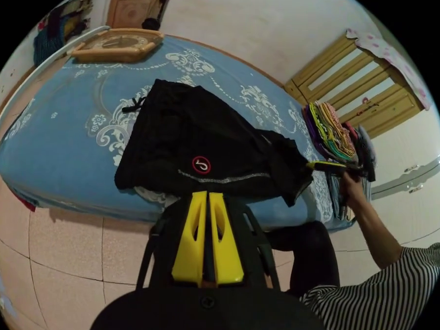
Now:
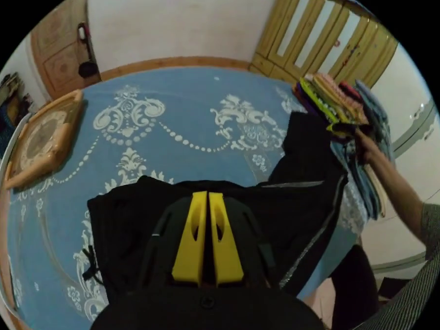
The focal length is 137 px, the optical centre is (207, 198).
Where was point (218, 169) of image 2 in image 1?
[234, 108]
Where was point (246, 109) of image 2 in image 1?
[262, 97]
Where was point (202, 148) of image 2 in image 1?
[229, 96]
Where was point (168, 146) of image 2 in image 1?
[210, 86]
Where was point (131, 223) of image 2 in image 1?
[183, 94]
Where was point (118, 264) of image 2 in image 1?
[163, 106]
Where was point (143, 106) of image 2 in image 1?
[201, 63]
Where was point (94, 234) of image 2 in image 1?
[150, 92]
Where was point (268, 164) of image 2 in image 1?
[264, 125]
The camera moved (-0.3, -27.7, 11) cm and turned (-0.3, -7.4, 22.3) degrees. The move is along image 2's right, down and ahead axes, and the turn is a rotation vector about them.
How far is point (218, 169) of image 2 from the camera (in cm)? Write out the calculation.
Same point in image 1: (234, 108)
Lens distortion: too large to triangulate
Depth by eye: about 29.9 cm
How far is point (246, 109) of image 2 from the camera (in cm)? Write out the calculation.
Same point in image 1: (262, 97)
Lens distortion: too large to triangulate
Depth by eye: about 38.8 cm
